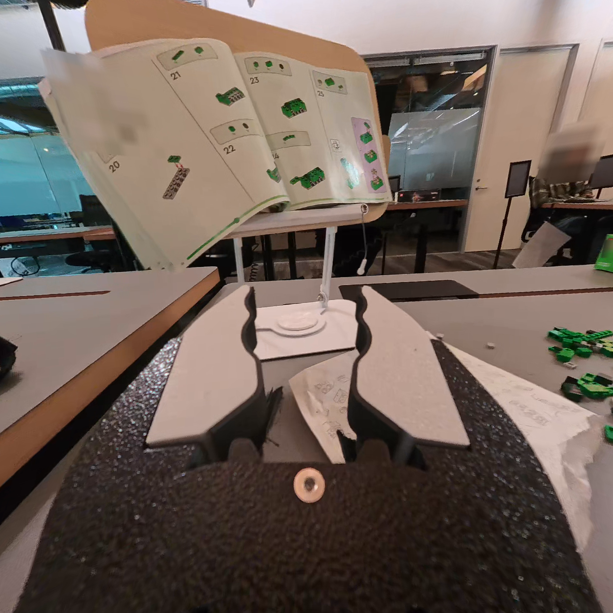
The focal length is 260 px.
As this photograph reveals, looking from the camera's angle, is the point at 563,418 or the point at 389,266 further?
the point at 389,266

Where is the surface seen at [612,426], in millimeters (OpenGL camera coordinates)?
(248, -97, -209)

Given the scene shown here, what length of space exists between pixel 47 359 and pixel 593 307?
0.731m

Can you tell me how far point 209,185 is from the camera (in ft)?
0.763

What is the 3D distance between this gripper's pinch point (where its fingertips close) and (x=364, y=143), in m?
0.324

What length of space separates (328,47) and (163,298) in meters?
0.426

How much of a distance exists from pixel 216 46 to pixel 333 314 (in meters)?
0.347

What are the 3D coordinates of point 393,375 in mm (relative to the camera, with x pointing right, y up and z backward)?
(26, -21, -78)

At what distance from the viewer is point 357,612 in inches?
1.43

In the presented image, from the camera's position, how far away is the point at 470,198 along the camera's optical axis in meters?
3.632

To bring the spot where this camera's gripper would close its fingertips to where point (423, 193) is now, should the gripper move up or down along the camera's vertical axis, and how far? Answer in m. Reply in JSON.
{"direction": "up", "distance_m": 0.792}

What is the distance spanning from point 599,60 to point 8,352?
18.333ft

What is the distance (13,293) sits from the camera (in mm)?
493

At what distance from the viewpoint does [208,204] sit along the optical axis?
23.3cm

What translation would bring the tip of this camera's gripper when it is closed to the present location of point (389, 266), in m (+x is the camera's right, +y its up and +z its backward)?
(1.113, 0.536, -3.327)

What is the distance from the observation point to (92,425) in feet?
0.781

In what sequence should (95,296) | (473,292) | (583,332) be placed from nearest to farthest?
(583,332), (95,296), (473,292)

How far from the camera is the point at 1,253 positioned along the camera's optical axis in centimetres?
174.2

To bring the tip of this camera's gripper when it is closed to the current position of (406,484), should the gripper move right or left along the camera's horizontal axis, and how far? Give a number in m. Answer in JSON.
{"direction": "right", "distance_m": 0.019}

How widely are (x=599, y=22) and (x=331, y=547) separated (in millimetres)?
5502

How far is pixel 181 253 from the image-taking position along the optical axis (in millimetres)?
239

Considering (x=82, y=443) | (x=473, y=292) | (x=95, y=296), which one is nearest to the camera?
(x=82, y=443)

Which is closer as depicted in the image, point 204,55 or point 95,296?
point 204,55

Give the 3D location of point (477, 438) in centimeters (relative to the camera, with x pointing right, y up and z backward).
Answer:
(4.1, -3.2, -6.2)

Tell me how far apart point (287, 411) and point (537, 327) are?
36.8cm

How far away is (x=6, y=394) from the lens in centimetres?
20.8

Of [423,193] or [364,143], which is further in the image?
[423,193]
